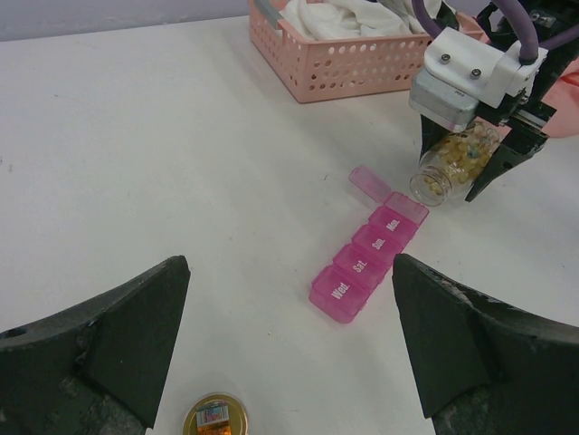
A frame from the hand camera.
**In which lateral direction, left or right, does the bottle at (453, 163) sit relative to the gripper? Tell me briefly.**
The bottle at (453, 163) lies to the gripper's right.

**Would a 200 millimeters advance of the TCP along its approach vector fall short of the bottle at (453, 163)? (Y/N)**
N.

